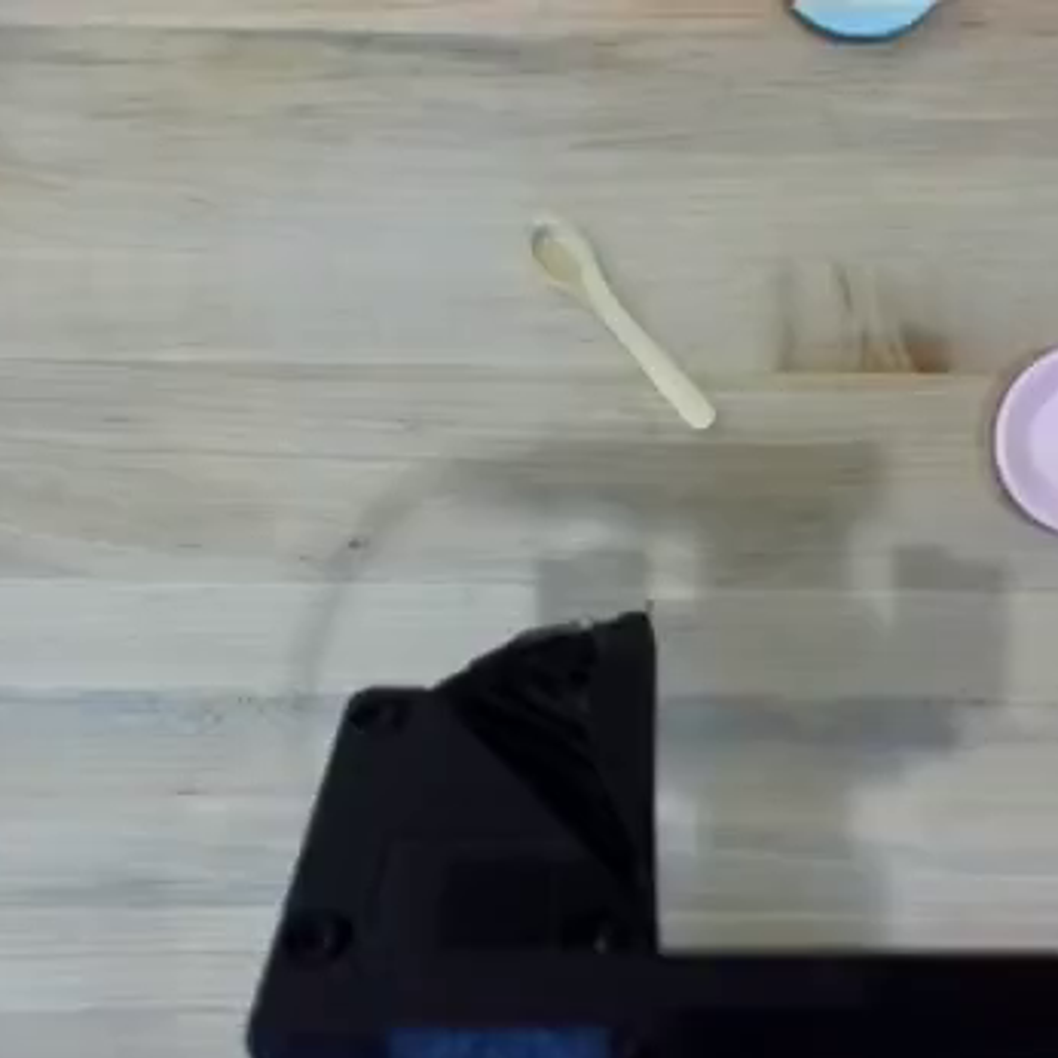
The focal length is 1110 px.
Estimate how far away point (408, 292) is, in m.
0.46
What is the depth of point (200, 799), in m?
0.46
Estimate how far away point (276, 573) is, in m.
0.46
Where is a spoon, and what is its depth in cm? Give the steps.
Position in the image: (561, 246)
Opposite edges: (538, 219), (694, 427)
Size in the image = sqrt((694 - 538)^2 + (427 - 219)^2) = 260 px
True size ≈ 10.8 cm
Distance from the camera = focal length * true size / size in the image = 1110 * 10.8 / 260 = 46.1 cm
